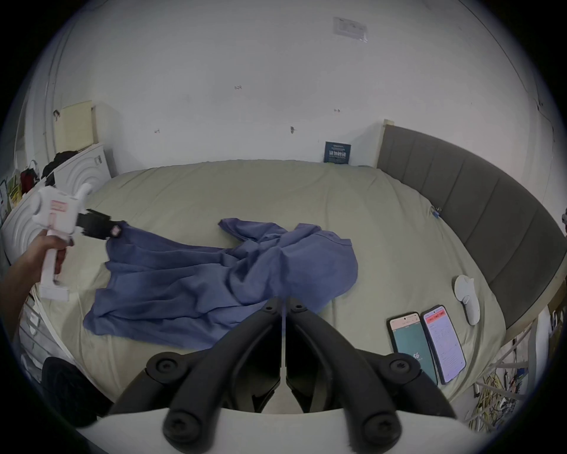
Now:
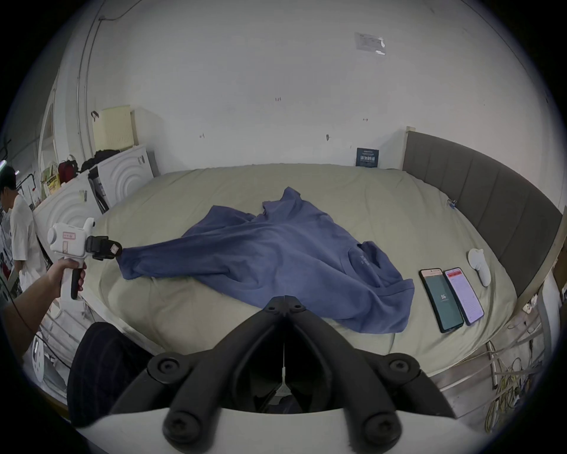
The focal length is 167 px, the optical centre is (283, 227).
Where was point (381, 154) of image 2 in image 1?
[353, 149]
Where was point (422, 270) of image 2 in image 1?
[391, 320]
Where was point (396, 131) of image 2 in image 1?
[372, 124]
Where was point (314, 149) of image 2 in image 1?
[277, 143]
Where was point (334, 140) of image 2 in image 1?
[300, 133]
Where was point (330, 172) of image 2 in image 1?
[290, 170]
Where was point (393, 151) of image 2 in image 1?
[367, 146]
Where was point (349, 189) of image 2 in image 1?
[308, 192]
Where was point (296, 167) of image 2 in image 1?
[253, 164]
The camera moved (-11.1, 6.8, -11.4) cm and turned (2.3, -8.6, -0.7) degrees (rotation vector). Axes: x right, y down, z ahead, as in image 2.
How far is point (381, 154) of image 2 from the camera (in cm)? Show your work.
Same point in image 1: (353, 149)
Lens distortion: too large to triangulate
Depth ≈ 104.7 cm
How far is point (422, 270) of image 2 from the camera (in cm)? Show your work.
Same point in image 1: (391, 320)
Lens distortion: too large to triangulate
Depth ≈ 30.3 cm
